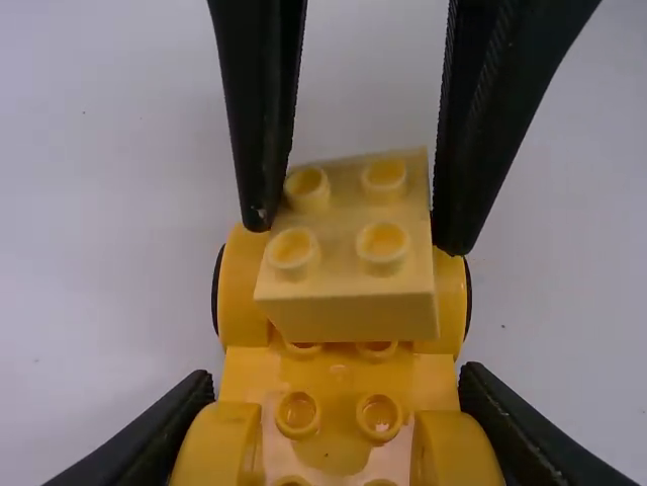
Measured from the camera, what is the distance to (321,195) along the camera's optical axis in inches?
3.18

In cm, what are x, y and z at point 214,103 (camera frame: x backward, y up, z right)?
(-17.3, 6.3, -5.2)

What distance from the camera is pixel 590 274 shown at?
126 millimetres

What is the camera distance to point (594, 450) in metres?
0.096

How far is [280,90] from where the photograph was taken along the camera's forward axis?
0.215ft

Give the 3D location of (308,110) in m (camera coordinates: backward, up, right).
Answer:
(-0.171, 0.059, -0.010)

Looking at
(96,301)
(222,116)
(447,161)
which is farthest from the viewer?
(222,116)

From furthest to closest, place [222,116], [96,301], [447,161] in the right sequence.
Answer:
[222,116], [96,301], [447,161]

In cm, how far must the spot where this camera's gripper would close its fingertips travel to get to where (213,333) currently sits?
3.9

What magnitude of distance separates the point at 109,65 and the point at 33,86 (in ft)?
0.111

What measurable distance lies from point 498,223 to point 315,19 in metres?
0.159

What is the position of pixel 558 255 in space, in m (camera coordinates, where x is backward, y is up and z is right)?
(-0.130, -0.003, 0.075)

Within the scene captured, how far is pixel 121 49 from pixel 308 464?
0.699 feet

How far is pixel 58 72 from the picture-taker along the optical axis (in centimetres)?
18.5

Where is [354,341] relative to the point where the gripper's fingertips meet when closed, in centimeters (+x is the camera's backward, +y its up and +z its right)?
(0.5, 1.3, 0.5)

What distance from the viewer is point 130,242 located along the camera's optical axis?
129mm

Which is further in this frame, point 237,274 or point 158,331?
point 158,331

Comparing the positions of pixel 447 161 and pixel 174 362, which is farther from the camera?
pixel 174 362

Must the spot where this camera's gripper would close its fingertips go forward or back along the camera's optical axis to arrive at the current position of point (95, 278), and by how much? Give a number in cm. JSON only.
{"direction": "forward", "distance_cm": 2.6}

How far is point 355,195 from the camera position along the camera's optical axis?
0.081 meters

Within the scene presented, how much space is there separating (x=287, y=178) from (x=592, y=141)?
0.147 meters

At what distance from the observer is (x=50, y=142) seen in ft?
0.514

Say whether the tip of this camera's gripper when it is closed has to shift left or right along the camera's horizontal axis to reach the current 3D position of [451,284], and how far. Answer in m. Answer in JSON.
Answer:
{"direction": "right", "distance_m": 0.026}

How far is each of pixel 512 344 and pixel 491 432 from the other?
0.145 feet

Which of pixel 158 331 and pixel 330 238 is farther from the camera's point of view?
pixel 158 331

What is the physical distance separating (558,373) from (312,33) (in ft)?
0.638

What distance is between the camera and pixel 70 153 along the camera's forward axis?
15.3 cm
